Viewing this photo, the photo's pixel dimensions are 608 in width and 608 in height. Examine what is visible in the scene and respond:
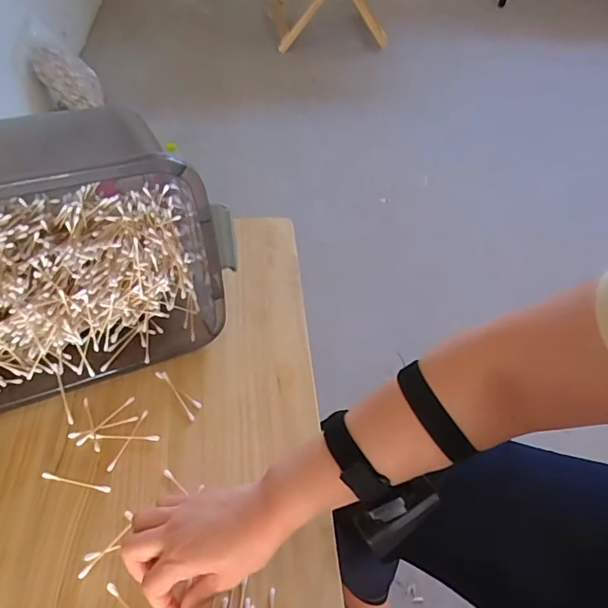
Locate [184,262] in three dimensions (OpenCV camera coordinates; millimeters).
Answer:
(-148, -52, 580)

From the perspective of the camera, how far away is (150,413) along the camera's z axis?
521 millimetres

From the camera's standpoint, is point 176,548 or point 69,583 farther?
point 69,583

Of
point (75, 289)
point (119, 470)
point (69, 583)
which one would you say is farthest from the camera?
point (75, 289)

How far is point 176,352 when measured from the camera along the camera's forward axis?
0.568 metres

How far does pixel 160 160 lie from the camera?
1.331ft

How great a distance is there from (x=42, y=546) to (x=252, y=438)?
0.214 m

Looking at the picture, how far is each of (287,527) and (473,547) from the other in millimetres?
244

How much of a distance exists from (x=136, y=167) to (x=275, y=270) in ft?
1.021

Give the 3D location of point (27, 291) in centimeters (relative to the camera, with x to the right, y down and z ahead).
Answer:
(-30.1, -1.4, 51.3)

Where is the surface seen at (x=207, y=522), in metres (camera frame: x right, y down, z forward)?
(-0.078, 0.175, 0.382)

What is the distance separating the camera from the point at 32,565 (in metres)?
0.428

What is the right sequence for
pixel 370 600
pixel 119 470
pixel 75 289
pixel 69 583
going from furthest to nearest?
1. pixel 370 600
2. pixel 75 289
3. pixel 119 470
4. pixel 69 583

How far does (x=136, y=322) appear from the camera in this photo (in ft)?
1.855

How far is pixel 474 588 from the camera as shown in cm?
48.9

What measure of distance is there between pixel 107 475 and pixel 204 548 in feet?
0.528

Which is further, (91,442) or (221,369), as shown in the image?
(221,369)

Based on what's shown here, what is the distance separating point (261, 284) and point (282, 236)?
4.03 inches

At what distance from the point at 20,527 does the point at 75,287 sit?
245 mm

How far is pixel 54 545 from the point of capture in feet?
1.436

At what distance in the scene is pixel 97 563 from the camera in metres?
0.428

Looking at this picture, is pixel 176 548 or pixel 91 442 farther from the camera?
pixel 91 442

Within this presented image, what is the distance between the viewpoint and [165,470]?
19.02 inches
